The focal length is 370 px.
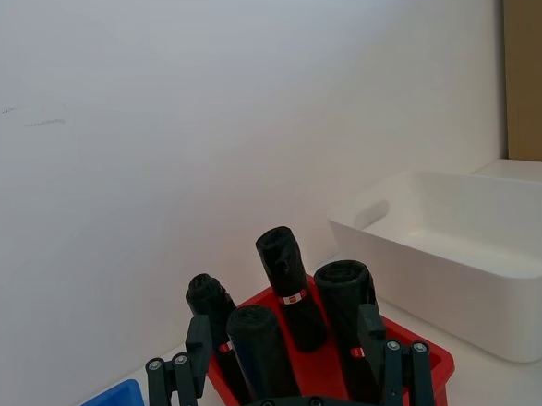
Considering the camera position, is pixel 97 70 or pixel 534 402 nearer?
pixel 534 402

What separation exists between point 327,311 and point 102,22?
40.6 cm

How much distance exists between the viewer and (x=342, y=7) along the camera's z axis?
569mm

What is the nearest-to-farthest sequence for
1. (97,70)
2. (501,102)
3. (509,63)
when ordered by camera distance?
(97,70)
(509,63)
(501,102)

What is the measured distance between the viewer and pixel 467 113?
2.501ft

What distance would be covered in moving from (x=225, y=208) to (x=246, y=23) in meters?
0.262

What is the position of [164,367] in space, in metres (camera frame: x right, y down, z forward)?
(-0.046, 0.071, 0.156)

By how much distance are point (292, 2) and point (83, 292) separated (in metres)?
0.494

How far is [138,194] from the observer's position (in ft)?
1.549

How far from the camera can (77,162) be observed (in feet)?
1.418

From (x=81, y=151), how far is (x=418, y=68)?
586 millimetres

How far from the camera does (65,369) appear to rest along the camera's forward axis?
1.524 ft

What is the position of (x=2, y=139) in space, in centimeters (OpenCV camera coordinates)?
(-29.4, -6.9, 39.3)

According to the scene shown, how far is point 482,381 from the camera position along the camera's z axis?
0.354 meters

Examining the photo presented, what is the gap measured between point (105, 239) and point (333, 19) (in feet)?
1.530

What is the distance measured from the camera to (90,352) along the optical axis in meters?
0.476

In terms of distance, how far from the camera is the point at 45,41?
398mm

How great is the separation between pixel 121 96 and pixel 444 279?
16.73 inches

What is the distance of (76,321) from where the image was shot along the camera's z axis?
1.511ft

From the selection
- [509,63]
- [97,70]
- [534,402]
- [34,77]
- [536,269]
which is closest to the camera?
[534,402]

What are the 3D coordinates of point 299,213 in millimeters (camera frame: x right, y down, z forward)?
(47, 17, 602)

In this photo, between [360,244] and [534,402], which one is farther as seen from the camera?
[360,244]

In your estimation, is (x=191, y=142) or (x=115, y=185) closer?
(x=115, y=185)
